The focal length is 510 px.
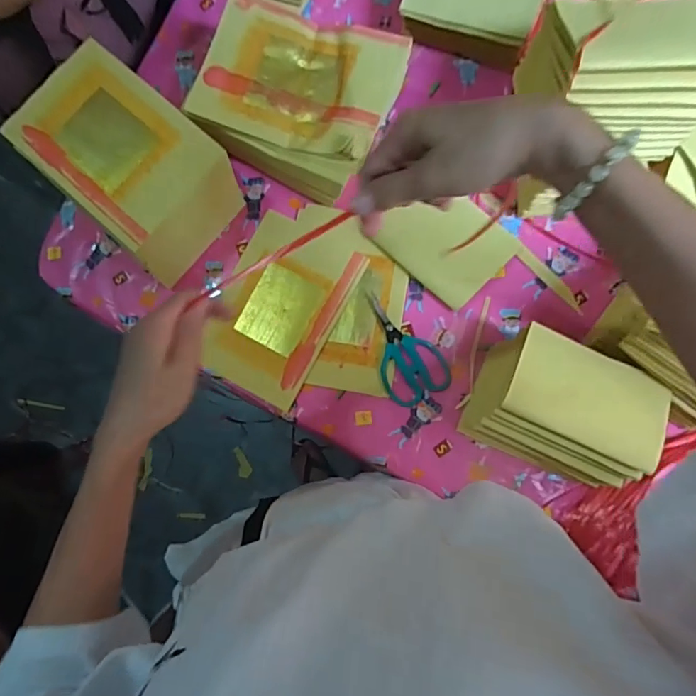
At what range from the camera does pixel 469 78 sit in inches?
29.13

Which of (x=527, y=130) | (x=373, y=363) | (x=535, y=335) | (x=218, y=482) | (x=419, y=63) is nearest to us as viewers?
(x=527, y=130)

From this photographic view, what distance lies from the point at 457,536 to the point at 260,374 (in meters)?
0.364

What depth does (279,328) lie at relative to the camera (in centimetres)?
68.5

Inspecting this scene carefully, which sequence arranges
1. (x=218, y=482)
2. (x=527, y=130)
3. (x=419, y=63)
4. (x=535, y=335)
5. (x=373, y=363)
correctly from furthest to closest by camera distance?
1. (x=218, y=482)
2. (x=419, y=63)
3. (x=373, y=363)
4. (x=535, y=335)
5. (x=527, y=130)

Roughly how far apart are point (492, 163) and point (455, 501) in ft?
0.885

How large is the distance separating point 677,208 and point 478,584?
0.239 metres

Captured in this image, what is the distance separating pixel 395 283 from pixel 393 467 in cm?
24.4

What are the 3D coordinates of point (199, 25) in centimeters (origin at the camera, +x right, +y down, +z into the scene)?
(-22.0, -45.9, 75.7)

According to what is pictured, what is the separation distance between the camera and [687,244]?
0.296 metres

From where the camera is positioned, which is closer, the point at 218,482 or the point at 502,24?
the point at 502,24

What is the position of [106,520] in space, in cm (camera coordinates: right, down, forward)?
(-18.1, 13.0, 35.1)

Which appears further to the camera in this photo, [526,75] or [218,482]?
[218,482]

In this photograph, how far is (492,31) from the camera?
2.280 ft

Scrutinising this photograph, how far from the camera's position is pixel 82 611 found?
336 millimetres

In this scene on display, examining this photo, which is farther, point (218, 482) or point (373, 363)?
point (218, 482)

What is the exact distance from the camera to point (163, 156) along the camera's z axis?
59.6 centimetres

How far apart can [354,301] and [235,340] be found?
0.168m

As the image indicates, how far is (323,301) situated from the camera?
691mm

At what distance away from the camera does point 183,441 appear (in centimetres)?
139.8

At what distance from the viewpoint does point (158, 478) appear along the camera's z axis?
1385 mm

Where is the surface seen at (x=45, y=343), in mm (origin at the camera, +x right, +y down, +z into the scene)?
(-899, -12, 1413)

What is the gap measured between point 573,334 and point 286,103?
453 mm
